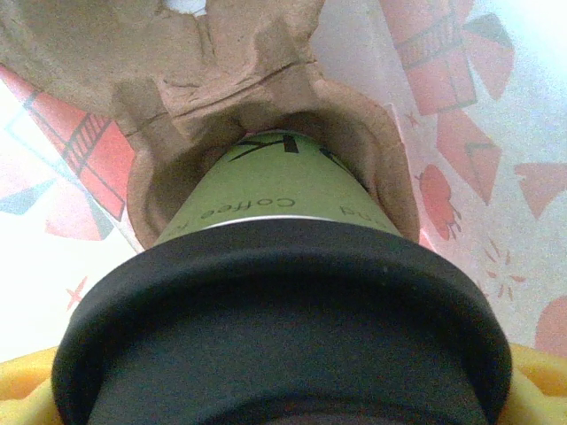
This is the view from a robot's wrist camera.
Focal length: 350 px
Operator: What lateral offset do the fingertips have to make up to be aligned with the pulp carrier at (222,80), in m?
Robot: left 0.020 m
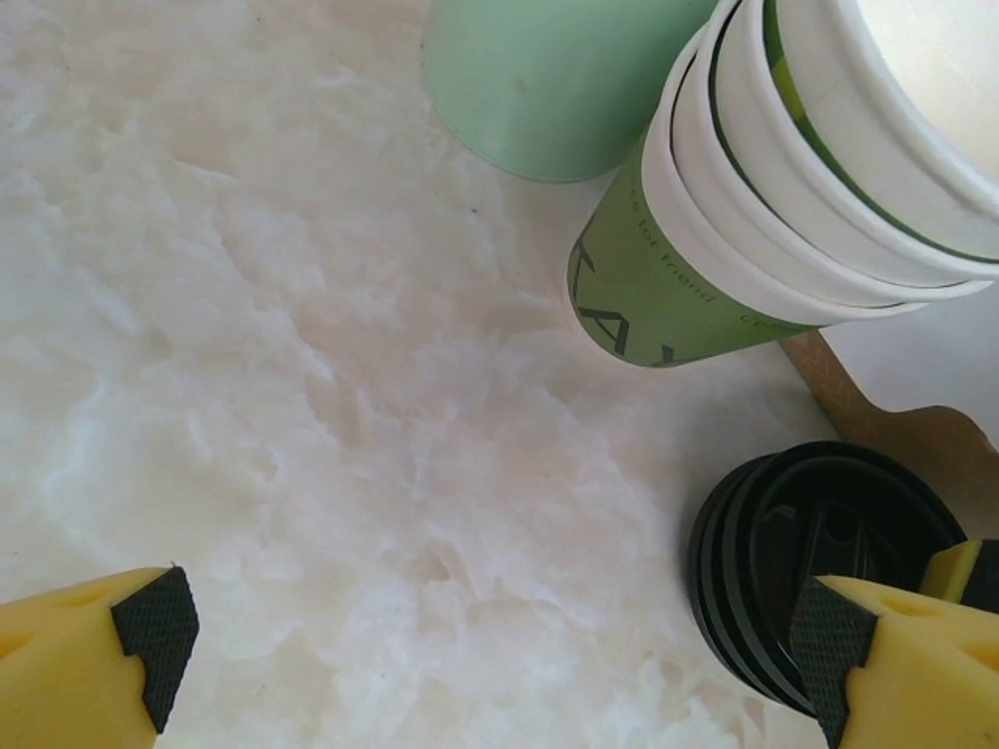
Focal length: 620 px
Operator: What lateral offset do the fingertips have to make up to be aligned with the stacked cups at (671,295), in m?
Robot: right 0.049 m
